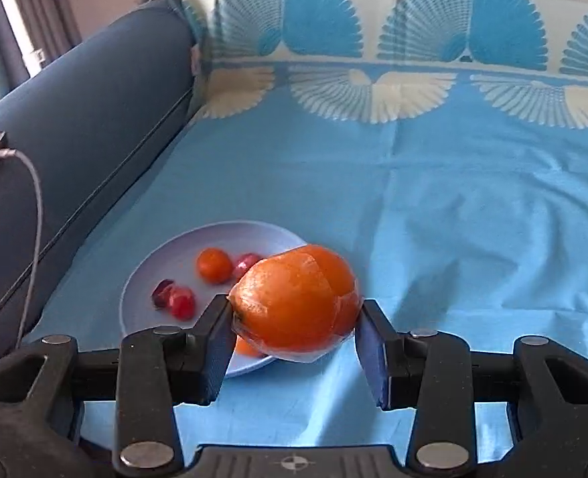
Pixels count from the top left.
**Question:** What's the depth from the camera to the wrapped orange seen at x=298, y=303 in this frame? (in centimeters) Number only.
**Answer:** 12.4

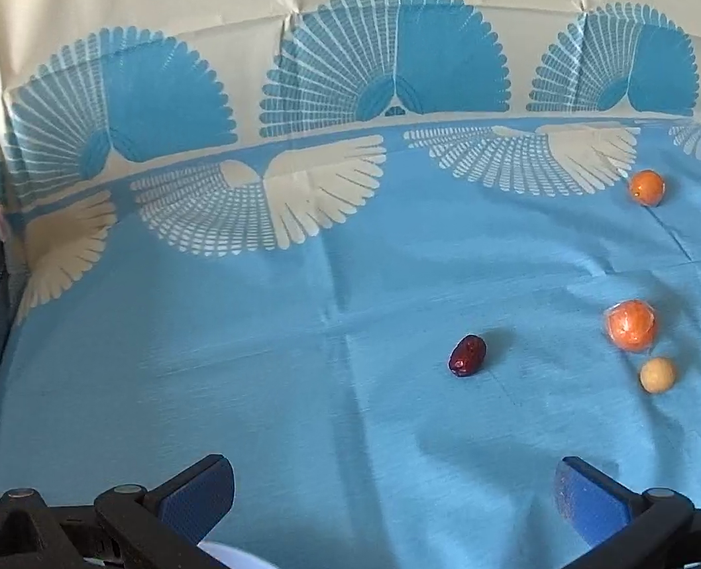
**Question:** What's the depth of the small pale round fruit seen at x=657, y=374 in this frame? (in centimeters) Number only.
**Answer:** 28.7

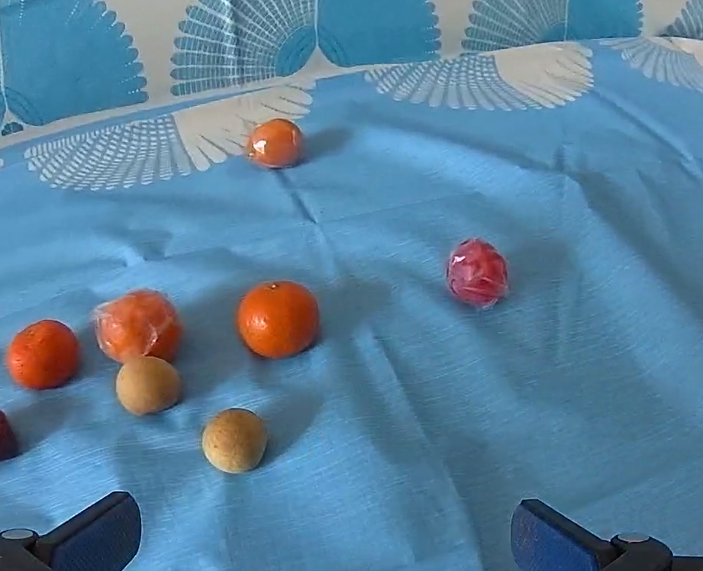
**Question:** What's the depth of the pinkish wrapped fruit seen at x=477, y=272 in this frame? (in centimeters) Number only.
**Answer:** 26.7

